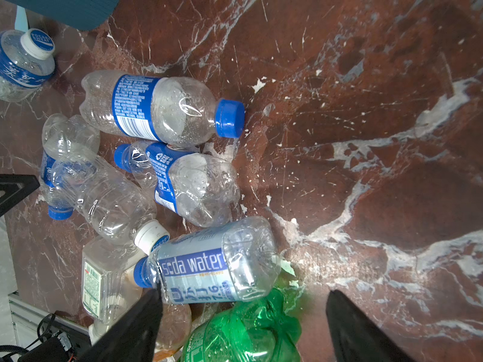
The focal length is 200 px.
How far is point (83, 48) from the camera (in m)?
0.30
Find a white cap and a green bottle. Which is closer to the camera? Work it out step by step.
White cap: pixel (36, 42), depth ≈ 28.0 cm
Green bottle: pixel (252, 332), depth ≈ 15.8 cm
Depths: 15.8 < 28.0
Closer to the camera: green bottle
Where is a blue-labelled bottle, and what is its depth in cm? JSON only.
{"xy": [171, 111], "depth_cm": 16.9}
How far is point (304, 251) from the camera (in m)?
0.18
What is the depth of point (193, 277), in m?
0.17
